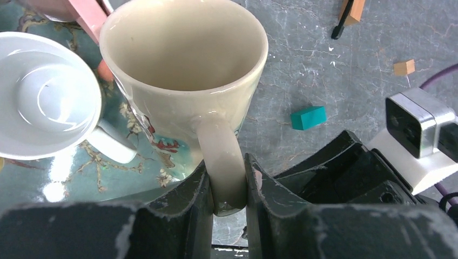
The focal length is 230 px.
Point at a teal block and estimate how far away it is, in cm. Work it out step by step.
Position in the image: (309, 117)
Edges: (292, 124), (325, 111)
Apparent size = √((325 - 292)² + (124 - 111)²) = 35 px
Real size ≈ 5.6 cm
Distance = focal length × real size / apparent size = 230 × 5.6 / 35 = 36.8 cm
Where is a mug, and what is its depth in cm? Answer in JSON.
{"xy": [196, 100], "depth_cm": 11.0}
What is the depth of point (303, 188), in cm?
22.1
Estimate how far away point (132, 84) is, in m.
0.10
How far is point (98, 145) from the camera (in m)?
0.19
